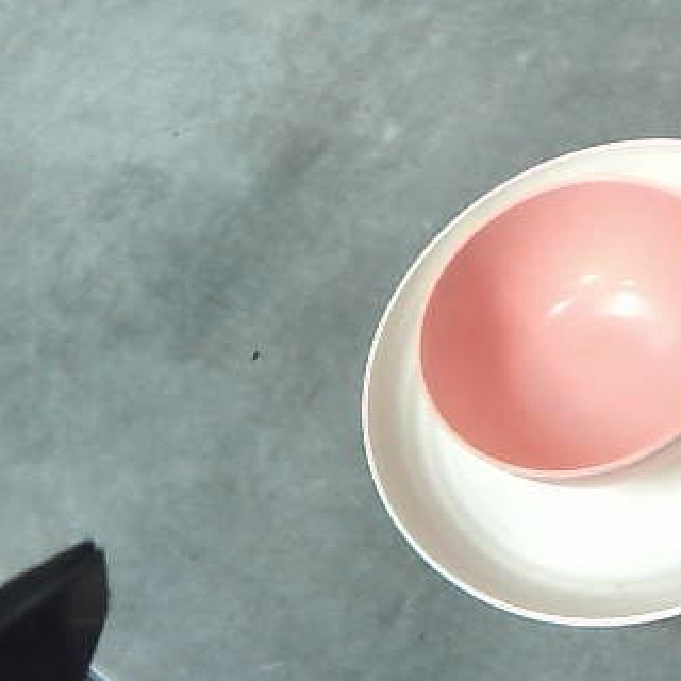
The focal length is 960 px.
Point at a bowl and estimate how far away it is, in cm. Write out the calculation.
Pixel: (584, 322)
Edge pixels: (583, 184), (583, 475)
Apparent size = 475 - 184 = 291 px
Real size ≈ 11.1 cm
Depth = focal length · real size / apparent size = 960 · 11.1 / 291 = 36.6 cm
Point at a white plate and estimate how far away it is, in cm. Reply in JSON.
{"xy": [656, 539], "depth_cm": 34.2}
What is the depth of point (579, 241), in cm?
38.9
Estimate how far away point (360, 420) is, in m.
0.422
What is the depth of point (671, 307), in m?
0.379
